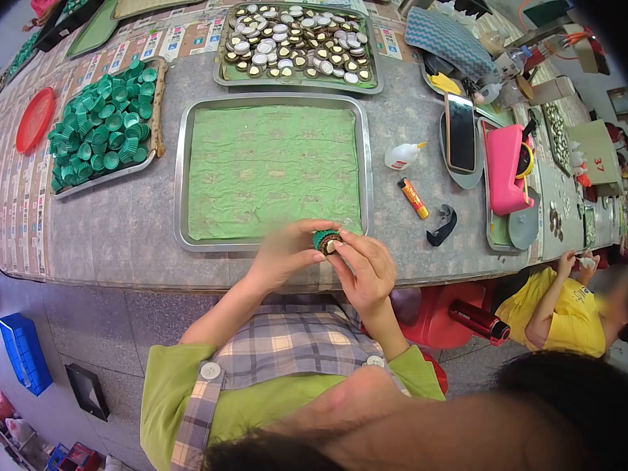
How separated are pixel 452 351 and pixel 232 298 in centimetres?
145.7

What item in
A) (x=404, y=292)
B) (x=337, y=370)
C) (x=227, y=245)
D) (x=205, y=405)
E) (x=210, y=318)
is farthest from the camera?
(x=404, y=292)

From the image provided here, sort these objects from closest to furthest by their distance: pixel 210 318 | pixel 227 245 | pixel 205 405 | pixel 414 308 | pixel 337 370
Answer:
1. pixel 205 405
2. pixel 337 370
3. pixel 210 318
4. pixel 227 245
5. pixel 414 308

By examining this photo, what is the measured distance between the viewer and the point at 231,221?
362 millimetres

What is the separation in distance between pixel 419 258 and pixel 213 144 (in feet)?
1.333

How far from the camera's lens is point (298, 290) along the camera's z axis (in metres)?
0.390

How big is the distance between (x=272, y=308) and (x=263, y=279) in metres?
0.161

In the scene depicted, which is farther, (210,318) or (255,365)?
(210,318)

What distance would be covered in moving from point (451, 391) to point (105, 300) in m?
2.271

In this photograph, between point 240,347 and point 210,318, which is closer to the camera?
point 240,347

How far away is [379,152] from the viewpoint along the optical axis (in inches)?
15.66

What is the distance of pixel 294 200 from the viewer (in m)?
0.378

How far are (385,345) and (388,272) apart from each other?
0.140 metres

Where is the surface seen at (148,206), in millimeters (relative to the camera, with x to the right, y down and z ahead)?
(-281, -53, 342)

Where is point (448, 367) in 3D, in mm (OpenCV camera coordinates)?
(877, 813, 1188)

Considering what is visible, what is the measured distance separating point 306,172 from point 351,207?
0.091 meters

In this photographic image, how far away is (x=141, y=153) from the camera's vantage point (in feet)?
1.028

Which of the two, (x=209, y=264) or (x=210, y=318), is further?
(x=209, y=264)

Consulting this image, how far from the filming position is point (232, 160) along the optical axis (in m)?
0.363

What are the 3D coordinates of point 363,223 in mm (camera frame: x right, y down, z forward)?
(80, -19, 381)

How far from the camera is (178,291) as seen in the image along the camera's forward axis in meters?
0.364

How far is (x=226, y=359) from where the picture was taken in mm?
248

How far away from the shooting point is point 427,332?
2.438 ft
